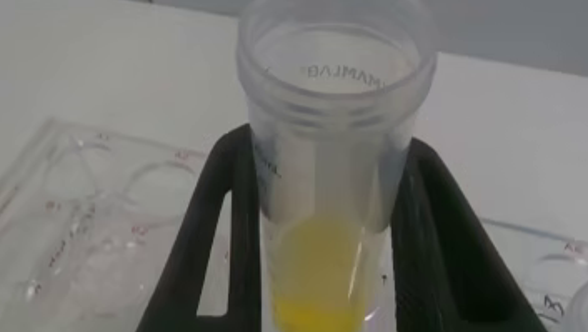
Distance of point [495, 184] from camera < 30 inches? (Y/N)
Y
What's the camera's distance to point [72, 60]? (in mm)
367 millimeters
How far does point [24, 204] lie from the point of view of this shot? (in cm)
29.1 centimeters
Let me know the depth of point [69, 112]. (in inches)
13.2 inches
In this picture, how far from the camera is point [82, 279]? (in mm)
259 millimeters
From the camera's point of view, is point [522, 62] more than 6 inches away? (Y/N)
Y
